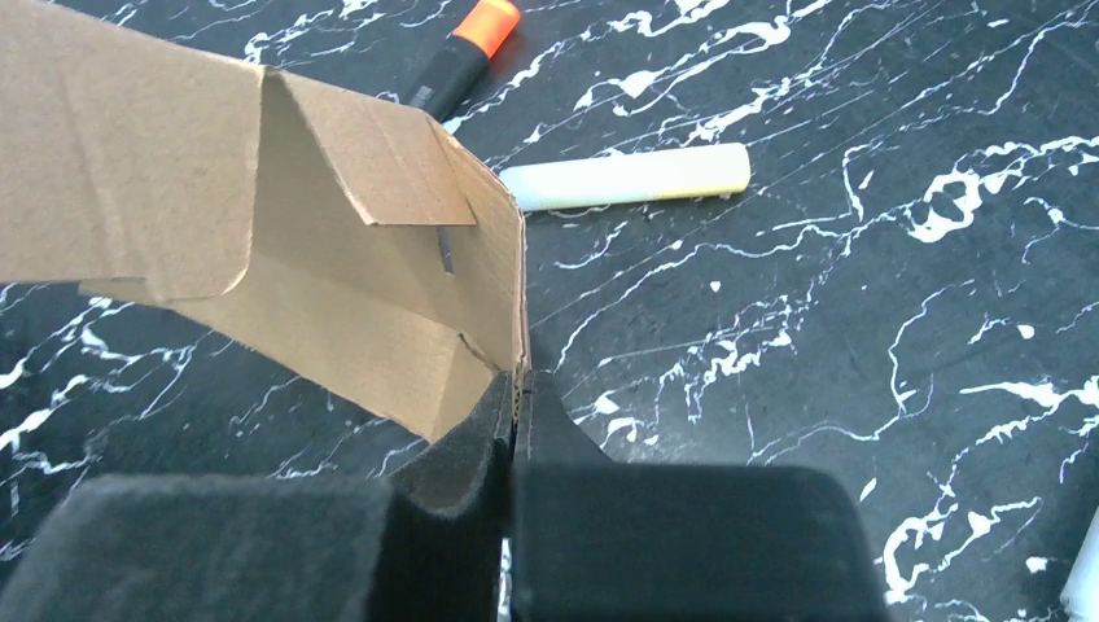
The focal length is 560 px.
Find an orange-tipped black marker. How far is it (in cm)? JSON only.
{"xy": [459, 61], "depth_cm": 30.2}
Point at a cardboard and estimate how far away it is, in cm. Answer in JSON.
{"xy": [231, 191], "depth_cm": 11.2}
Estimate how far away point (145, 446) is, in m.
0.271
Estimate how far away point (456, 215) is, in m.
0.145
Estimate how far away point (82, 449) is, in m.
0.275
